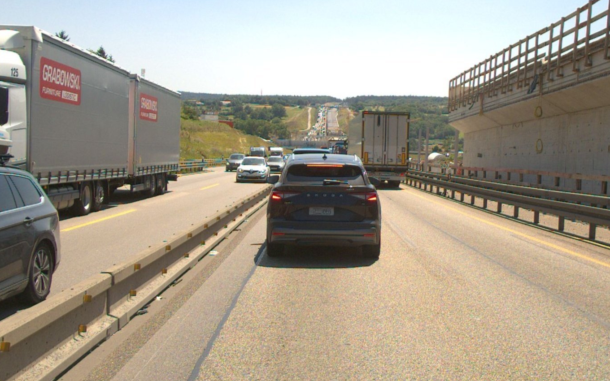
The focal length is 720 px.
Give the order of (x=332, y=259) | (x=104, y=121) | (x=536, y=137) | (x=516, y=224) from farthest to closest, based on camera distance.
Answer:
(x=536, y=137) > (x=104, y=121) > (x=516, y=224) > (x=332, y=259)

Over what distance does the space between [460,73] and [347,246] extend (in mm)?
34771

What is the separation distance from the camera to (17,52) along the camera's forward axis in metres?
15.3

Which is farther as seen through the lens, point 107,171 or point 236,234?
point 107,171

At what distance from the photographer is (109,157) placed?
20.6 m

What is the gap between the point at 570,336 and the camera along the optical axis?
635cm

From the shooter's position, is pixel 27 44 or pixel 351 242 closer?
pixel 351 242

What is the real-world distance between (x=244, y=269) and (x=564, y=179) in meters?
21.1

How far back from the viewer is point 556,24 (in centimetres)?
2596

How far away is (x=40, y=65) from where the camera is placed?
15910 mm

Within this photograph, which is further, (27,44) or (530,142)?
(530,142)

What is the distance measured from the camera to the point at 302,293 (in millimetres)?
8356

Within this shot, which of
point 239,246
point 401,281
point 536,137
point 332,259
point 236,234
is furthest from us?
point 536,137

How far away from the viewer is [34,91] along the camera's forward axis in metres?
15.4

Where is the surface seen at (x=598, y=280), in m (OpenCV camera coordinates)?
(3.90, 1.15, 9.53)

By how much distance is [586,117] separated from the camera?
25.9m

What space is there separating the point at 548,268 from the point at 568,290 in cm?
190

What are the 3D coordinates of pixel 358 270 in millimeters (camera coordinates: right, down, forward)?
(747, 1080, 10206)

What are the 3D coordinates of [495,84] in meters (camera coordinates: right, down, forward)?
(9.32, -4.95, 34.88)

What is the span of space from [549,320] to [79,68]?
1420 cm

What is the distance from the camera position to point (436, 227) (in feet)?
56.1

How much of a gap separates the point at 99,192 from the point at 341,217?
1149 centimetres

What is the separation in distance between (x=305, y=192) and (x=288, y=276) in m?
1.40
